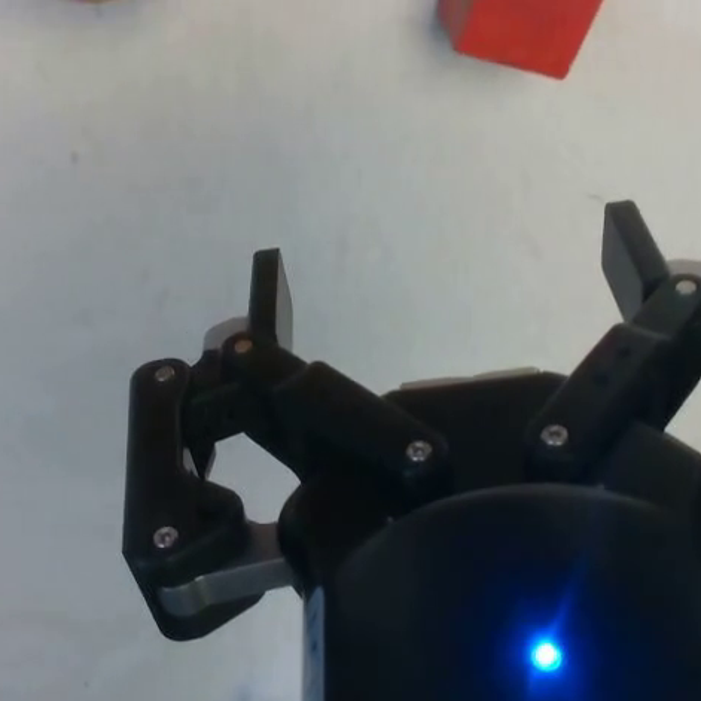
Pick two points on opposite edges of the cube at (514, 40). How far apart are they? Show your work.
Real span ≈ 5.2 cm
Edges: (448, 40), (584, 40)
Span in pixels = 584 - 448 = 136 px
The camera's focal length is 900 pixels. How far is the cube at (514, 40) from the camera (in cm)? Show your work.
Distance from the camera = focal length · real span / span in pixels = 900 · 5.2 / 136 = 34.4 cm
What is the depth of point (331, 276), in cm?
48.0
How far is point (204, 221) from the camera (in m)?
0.453
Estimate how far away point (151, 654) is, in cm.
70.4
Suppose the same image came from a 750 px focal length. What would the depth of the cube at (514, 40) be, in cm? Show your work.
Distance from the camera = focal length · real span / span in pixels = 750 · 5.2 / 136 = 28.7 cm
